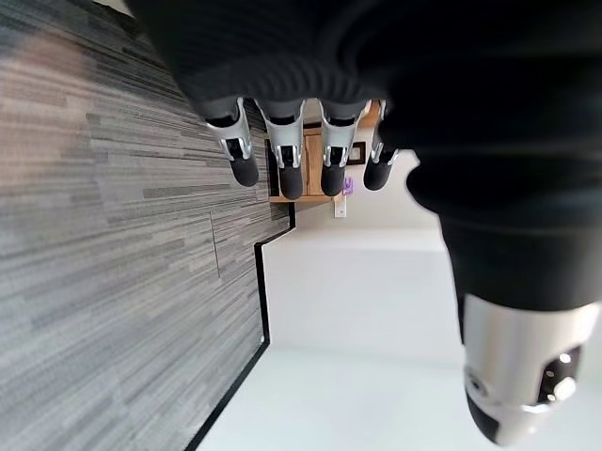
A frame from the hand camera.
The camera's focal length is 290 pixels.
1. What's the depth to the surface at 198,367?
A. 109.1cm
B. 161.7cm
A. 109.1cm
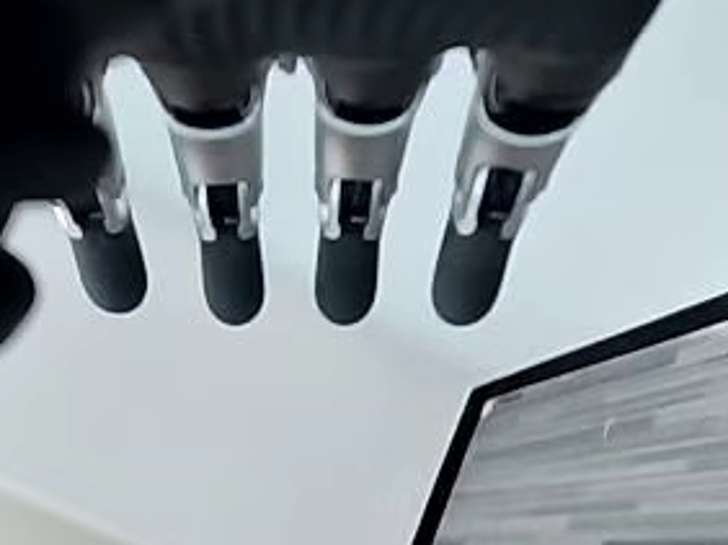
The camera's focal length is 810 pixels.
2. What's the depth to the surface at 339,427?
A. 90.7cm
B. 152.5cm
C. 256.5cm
B. 152.5cm
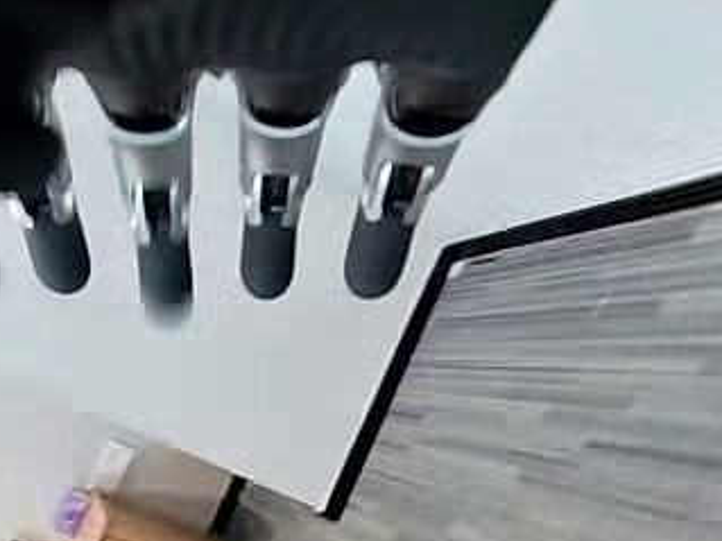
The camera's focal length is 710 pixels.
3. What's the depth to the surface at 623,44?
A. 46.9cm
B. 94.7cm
B. 94.7cm
